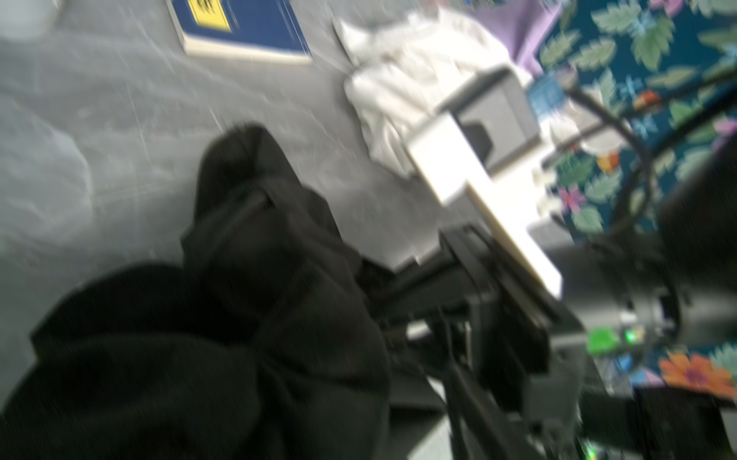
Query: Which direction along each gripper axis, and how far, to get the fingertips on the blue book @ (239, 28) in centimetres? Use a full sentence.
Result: Measured from the fingertips in the gripper frame, the blue book @ (239, 28) lies 10.9 centimeters left, 14.4 centimeters up and 25.2 centimeters forward.
